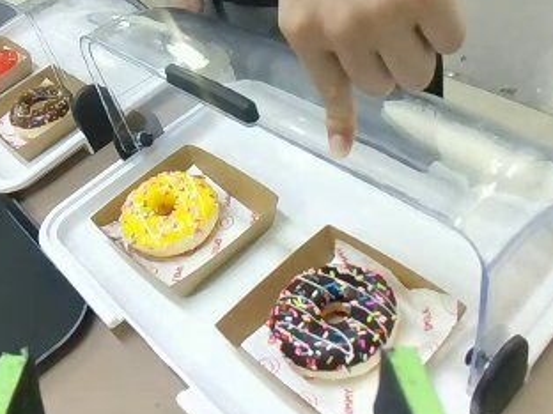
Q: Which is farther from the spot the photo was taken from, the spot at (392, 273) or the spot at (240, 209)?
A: the spot at (240, 209)
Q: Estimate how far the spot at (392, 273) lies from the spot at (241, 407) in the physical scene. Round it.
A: ~15 cm
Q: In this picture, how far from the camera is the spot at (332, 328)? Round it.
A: ~44 cm
